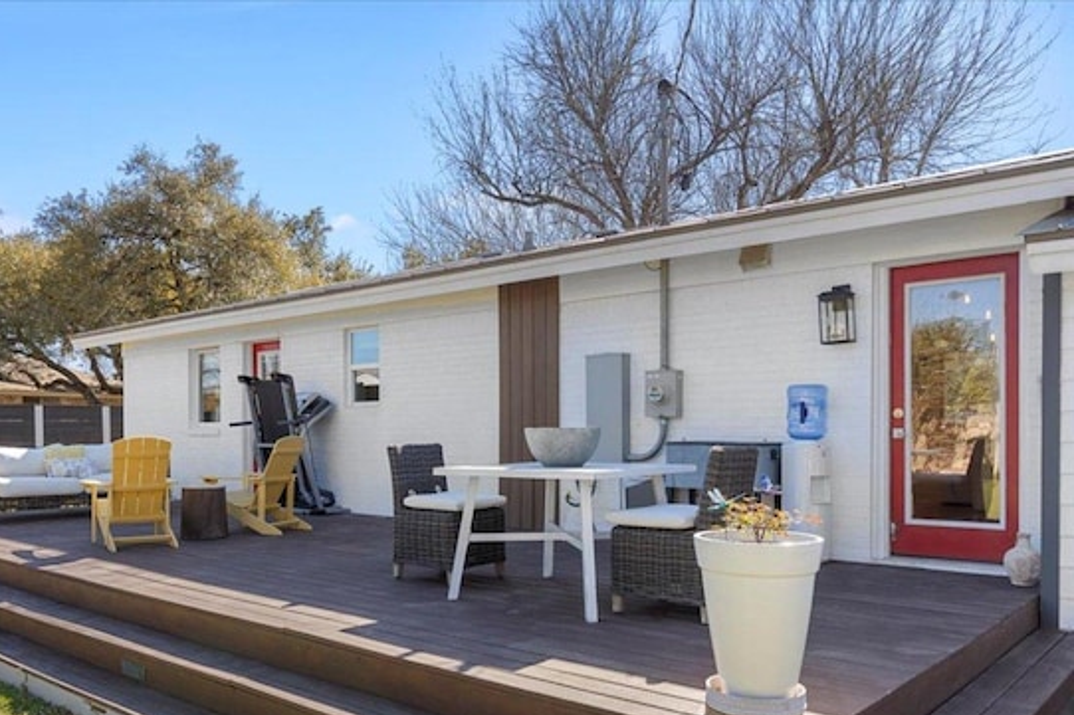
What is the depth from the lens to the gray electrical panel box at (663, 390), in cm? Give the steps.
Edges: (663, 367), (663, 419)
Actual size parallel to the image plane ~ 37.9 cm
Size in the image = 419 - 367 = 52 px
Focal length ~ 850 px
Depth = focal length * actual size / size in the image = 850 * 37.9 / 52 = 619.5 cm
